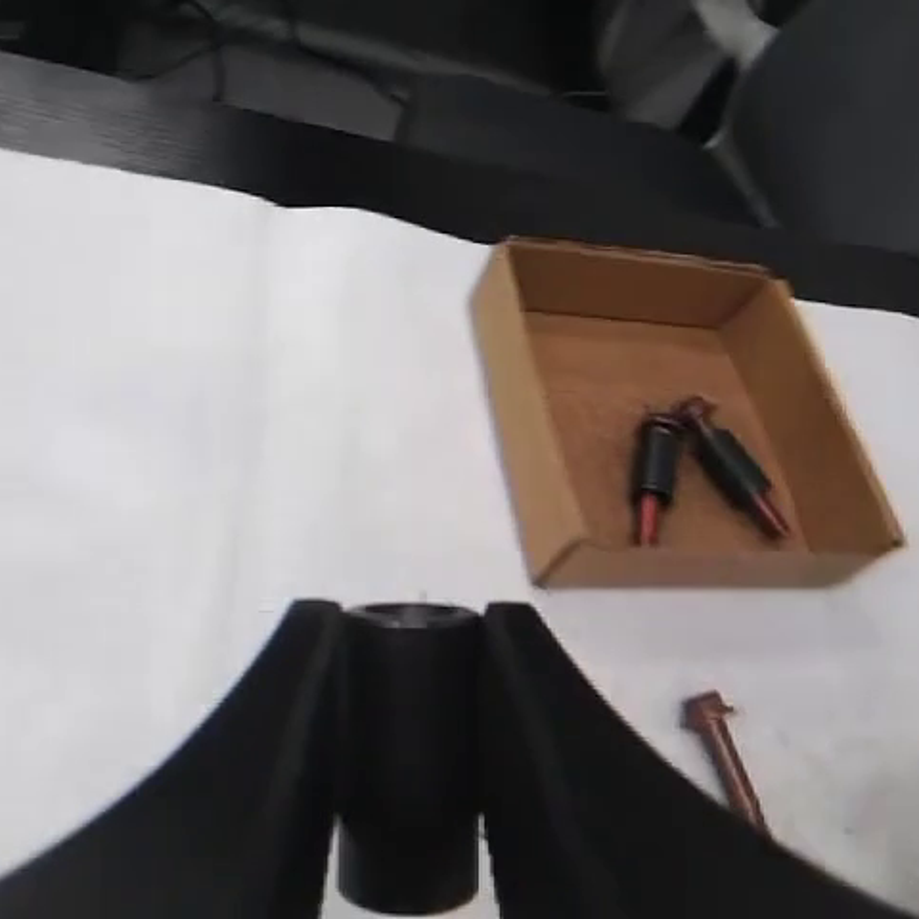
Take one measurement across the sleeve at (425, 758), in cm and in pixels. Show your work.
Real span ≈ 1.5 cm
Opposite edges: (344, 757), (478, 760)
Span in pixels = √((478 - 344)² + (760 - 757)²) = 134 px
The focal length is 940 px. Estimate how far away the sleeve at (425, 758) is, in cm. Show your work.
Depth = focal length × real span / span in pixels = 940 × 1.5 / 134 = 10.5 cm
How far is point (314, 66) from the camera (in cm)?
178.2
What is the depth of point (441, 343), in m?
0.427
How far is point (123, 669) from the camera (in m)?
0.297
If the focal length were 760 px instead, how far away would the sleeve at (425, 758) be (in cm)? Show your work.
Depth = focal length × real span / span in pixels = 760 × 1.5 / 134 = 8.5 cm
